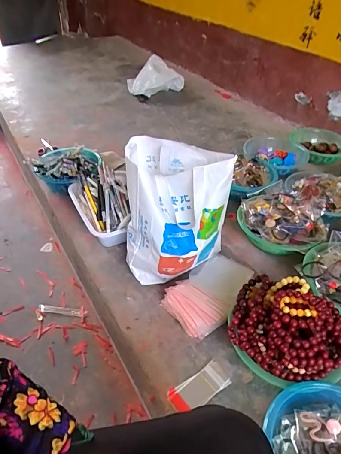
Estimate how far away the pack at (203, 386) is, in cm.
64.7
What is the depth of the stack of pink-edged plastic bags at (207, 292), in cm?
79.1
